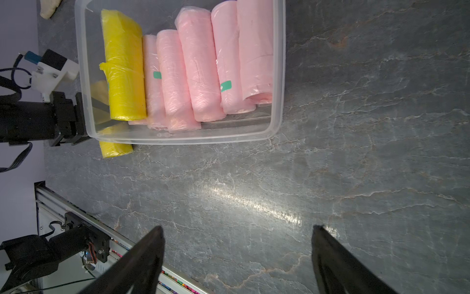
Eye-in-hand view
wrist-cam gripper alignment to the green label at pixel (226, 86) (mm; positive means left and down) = [14, -55]
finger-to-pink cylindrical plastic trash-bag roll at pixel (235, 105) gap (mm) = 150
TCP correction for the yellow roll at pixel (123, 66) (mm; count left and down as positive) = [158, -75]
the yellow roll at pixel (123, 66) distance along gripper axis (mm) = 184
